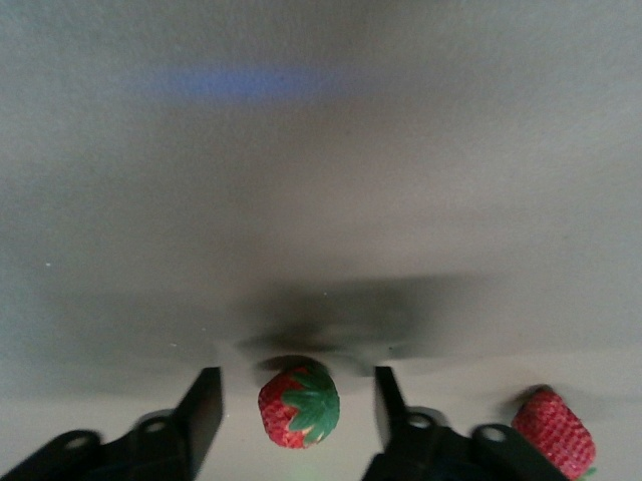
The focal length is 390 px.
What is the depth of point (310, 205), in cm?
11.7
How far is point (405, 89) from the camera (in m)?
0.093
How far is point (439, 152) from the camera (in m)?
0.103
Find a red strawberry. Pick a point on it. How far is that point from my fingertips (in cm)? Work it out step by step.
Where the fingertips would meet: pixel (297, 383), depth ≈ 16.4 cm
Red strawberry: pixel (299, 400), depth ≈ 15.1 cm
Forward = object depth - fingertip depth = 15.1 - 16.4 = -1.3 cm
Right of the fingertips ≈ 0.1 cm
Down from the fingertips ≈ 0.2 cm
Straight-line distance = √(forward² + right² + down²) = √((-1.3)² + 0.1² + 0.2²) = 1.3 cm
